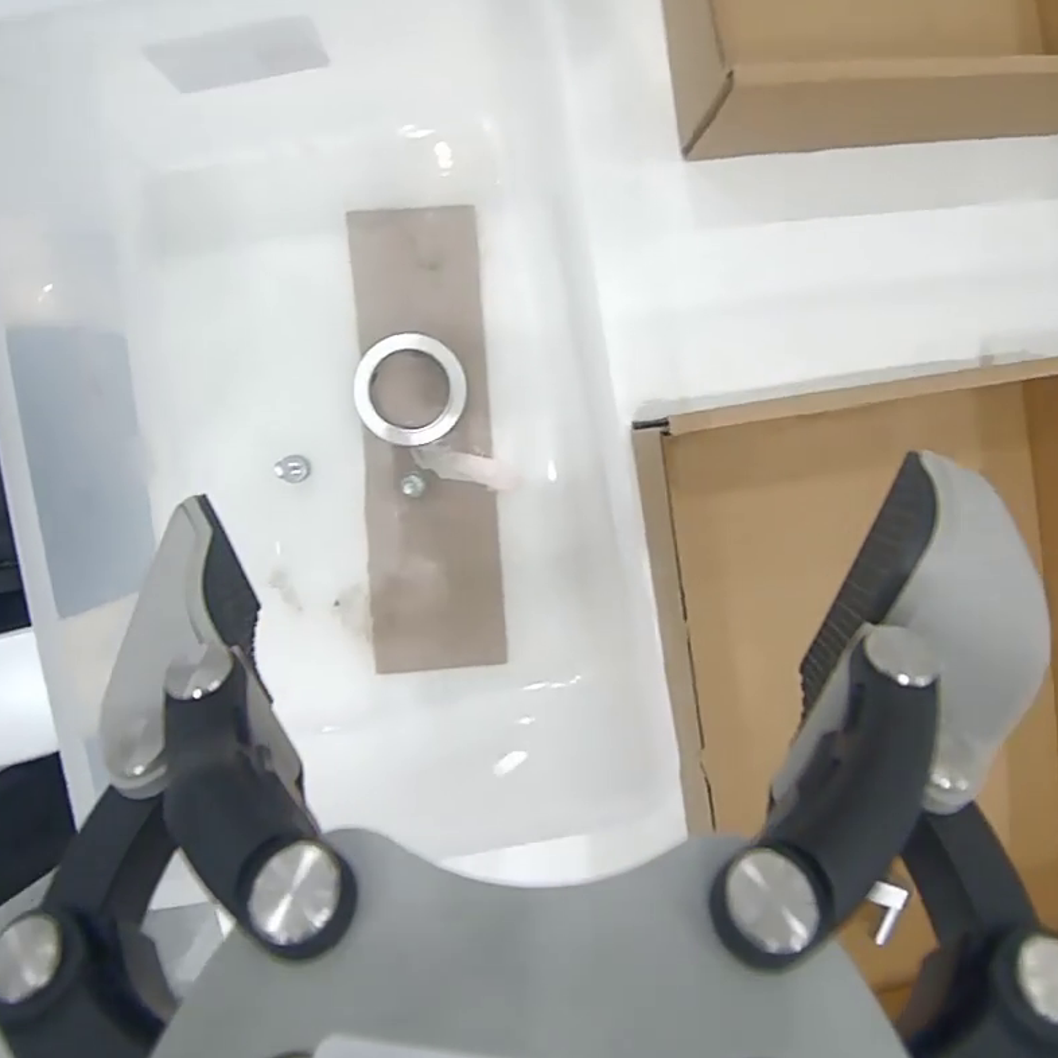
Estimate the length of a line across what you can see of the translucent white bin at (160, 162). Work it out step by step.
Real size ≈ 23.7 cm
Edge pixels: (4, 476), (603, 371)
Size in pixels = sqrt((603 - 4)^2 + (476 - 371)^2) = 608 px
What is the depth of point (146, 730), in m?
0.083
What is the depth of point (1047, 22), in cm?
31.7
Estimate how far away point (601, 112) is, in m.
0.304
